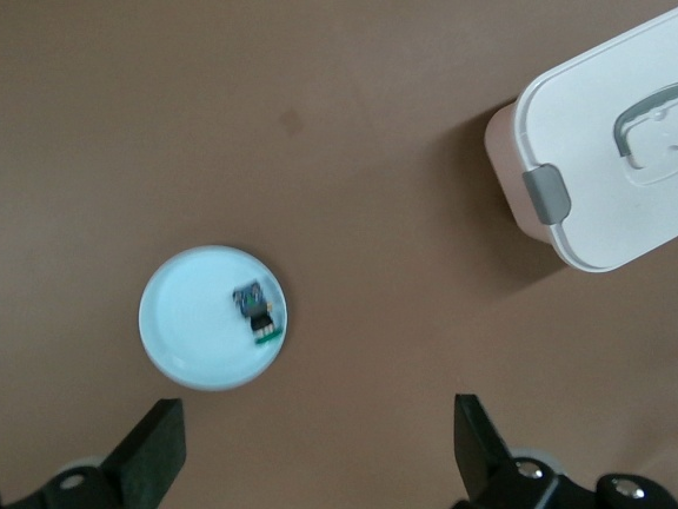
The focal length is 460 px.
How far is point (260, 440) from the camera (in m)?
0.63
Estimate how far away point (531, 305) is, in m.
0.67
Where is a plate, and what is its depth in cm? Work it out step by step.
Position in the image: (199, 341)
Edge pixels: (139, 318), (286, 318)
Apparent span = 286 - 139 = 147 px
Actual span ≈ 18.4 cm
Depth = focal length · actual span / apparent span = 460 · 18.4 / 147 = 57.6 cm
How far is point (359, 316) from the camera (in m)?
0.63
